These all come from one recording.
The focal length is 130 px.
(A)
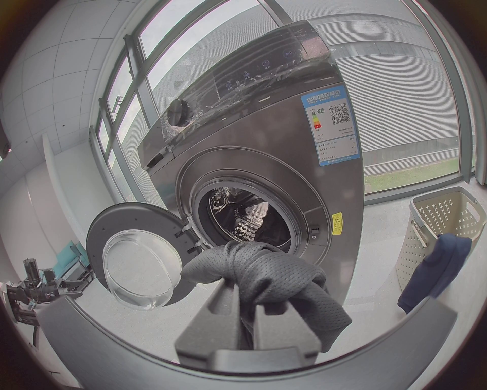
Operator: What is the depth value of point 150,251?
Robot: In this image, the depth of point 150,251 is roughly 0.336 metres.
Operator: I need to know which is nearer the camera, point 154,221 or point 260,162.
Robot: In the comparison between point 154,221 and point 260,162, the closer to the camera is point 260,162.
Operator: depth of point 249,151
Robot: Relative to the camera, point 249,151 sits at a depth of 0.233 metres.
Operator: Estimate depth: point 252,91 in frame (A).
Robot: From the look of it, point 252,91 in frame (A) is 0.170 metres from the camera.
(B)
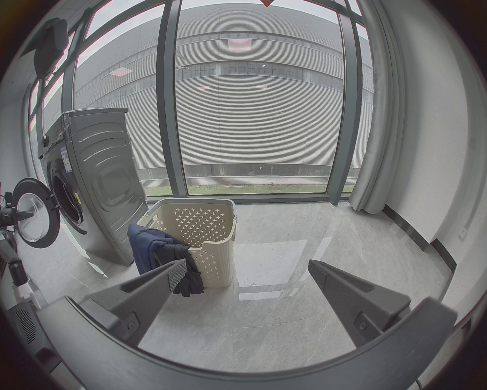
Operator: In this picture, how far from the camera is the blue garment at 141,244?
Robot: The blue garment at 141,244 has a depth from the camera of 0.334 metres.
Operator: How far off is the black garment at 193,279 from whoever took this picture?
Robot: Looking through the camera, the black garment at 193,279 is about 0.409 metres away.
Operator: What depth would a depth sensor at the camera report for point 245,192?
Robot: From the viewpoint of this photo, point 245,192 is 1.258 metres away.
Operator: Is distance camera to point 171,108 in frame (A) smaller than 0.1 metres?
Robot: no
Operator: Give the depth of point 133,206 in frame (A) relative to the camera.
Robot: Point 133,206 in frame (A) lies at roughly 0.336 metres from the camera.
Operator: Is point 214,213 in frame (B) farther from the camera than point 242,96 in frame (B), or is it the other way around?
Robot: Between point 214,213 in frame (B) and point 242,96 in frame (B), the object deeper in the scene is point 242,96 in frame (B).
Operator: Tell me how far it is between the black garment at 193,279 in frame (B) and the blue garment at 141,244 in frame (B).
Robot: The distance from the black garment at 193,279 in frame (B) to the blue garment at 141,244 in frame (B) is 0.218 metres.
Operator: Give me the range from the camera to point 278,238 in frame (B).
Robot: Point 278,238 in frame (B) has a depth from the camera of 0.828 metres.
